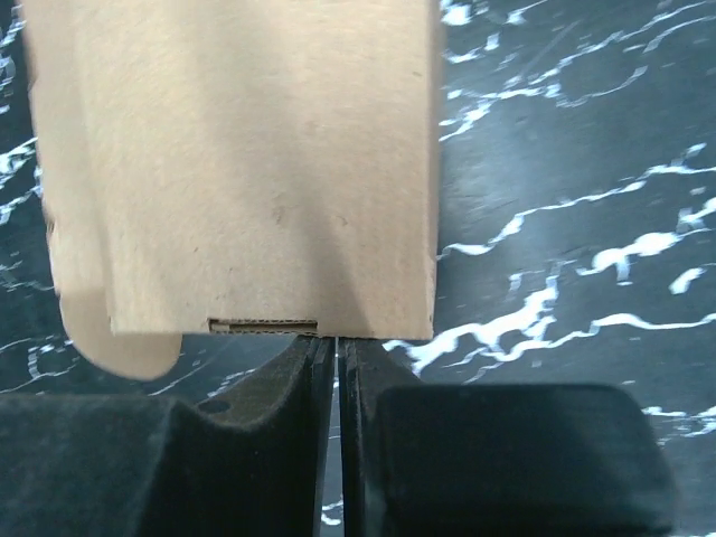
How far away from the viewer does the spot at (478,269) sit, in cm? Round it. around 17 cm
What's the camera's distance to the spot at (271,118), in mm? around 116 mm
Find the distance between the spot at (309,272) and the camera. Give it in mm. around 122 mm
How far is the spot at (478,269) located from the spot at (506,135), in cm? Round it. around 5 cm
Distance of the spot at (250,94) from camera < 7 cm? no
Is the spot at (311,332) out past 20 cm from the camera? no
